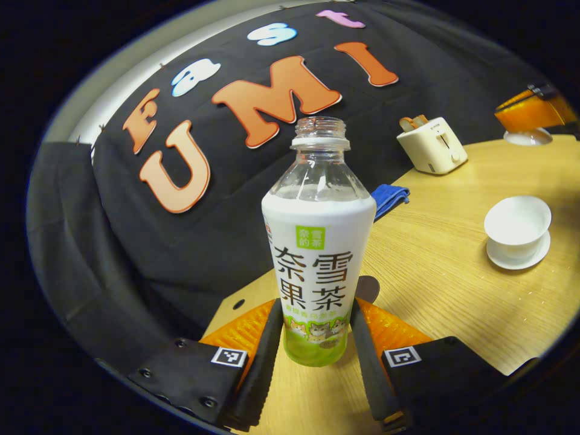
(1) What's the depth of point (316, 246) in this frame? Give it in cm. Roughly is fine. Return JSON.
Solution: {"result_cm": 8}
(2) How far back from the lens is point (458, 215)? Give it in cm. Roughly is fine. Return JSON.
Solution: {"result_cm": 27}
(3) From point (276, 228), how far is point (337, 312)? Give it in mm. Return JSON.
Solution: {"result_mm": 69}
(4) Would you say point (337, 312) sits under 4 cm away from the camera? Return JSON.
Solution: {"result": false}
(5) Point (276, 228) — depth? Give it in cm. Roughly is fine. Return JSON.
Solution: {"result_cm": 9}
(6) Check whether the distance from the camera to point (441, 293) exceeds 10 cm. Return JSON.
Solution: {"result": true}
